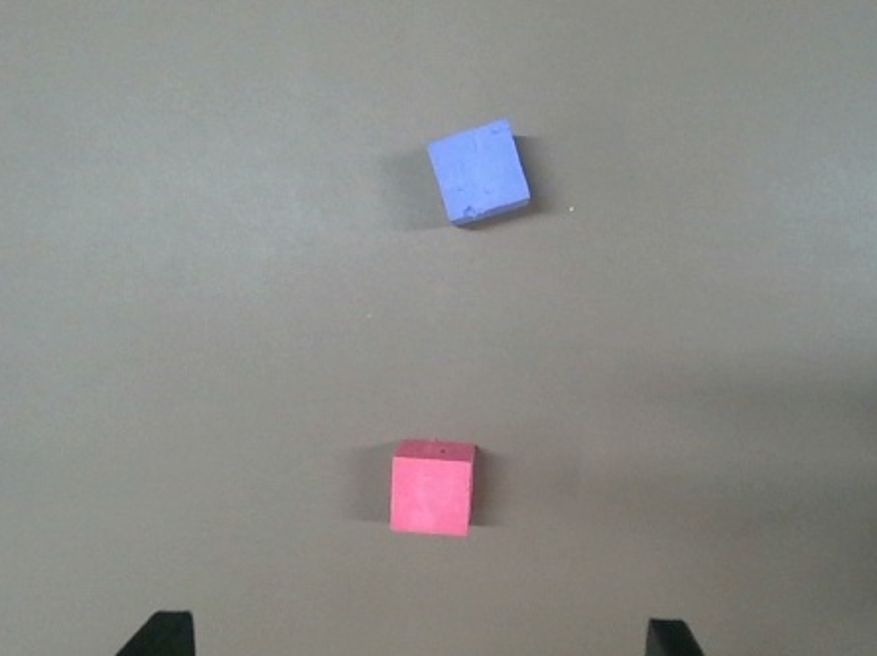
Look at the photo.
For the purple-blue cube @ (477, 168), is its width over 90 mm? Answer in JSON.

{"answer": false}

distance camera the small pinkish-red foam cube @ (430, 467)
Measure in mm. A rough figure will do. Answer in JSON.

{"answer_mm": 579}

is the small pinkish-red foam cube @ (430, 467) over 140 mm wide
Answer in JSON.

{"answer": false}

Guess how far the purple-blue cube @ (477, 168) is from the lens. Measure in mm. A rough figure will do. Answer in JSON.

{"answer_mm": 549}

